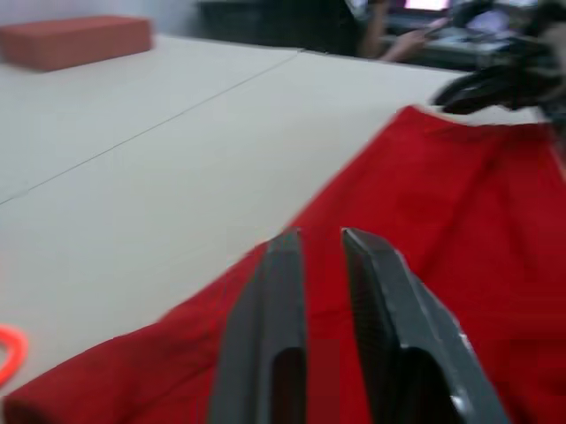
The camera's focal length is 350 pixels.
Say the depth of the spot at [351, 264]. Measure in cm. Somewhere near 8.7 centimeters.
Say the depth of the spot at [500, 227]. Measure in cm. Somewhere near 22.8 centimeters.
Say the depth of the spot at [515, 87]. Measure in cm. Somewhere near 33.2 centimeters.
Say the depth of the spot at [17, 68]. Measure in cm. Somewhere near 50.9 centimeters.
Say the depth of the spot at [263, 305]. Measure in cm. Somewhere near 6.4 centimeters.
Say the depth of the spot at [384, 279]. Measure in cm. Somewhere near 6.9 centimeters.
